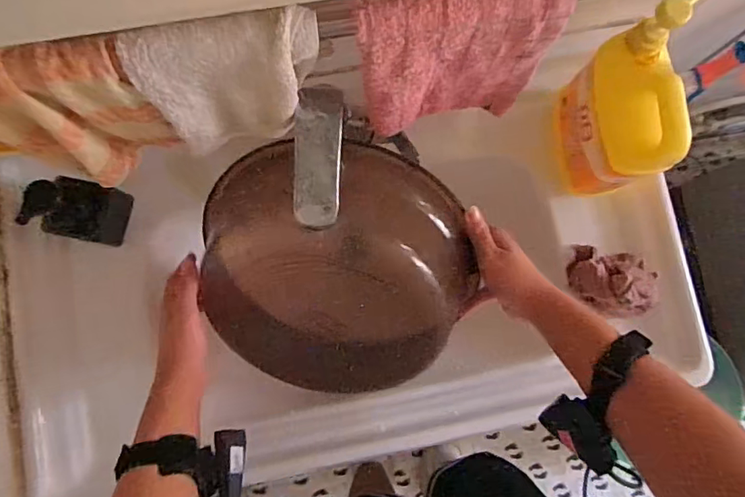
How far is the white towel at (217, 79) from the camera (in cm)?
43.1
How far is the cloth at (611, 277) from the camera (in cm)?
67.7
